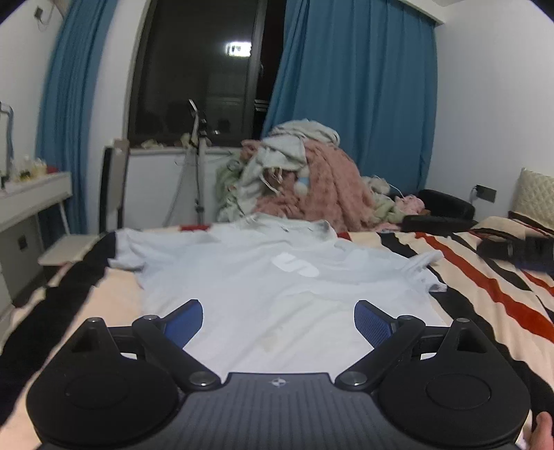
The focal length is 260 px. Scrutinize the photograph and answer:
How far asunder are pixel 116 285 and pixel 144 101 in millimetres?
1675

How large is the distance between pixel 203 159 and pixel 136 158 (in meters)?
0.587

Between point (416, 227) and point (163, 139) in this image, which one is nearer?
point (416, 227)

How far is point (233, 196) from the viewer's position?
1.456 metres

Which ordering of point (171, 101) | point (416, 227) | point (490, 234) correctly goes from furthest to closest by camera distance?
point (171, 101)
point (416, 227)
point (490, 234)

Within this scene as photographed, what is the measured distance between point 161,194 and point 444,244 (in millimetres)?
1672

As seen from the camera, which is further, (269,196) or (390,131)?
(390,131)

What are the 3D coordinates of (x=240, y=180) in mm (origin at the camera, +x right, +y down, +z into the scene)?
(-221, -332, 1368)

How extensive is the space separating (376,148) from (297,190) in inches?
36.55

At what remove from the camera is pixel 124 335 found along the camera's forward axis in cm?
7.9

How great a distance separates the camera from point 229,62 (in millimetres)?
1535

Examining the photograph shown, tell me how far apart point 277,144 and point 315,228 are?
76.9 centimetres

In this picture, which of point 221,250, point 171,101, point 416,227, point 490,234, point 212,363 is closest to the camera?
point 212,363

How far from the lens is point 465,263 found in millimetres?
701

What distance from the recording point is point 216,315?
394 mm

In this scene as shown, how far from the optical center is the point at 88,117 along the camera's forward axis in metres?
1.282

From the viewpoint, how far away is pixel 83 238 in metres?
1.179

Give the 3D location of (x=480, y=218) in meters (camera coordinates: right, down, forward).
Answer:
(1.405, -0.161, 1.415)

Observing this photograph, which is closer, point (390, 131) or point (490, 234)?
point (490, 234)

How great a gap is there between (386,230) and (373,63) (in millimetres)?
1302

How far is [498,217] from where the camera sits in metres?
0.970

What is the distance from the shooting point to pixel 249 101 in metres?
1.678

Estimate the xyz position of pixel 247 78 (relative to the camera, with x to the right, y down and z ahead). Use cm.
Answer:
(-25.0, -120.0, 161.2)
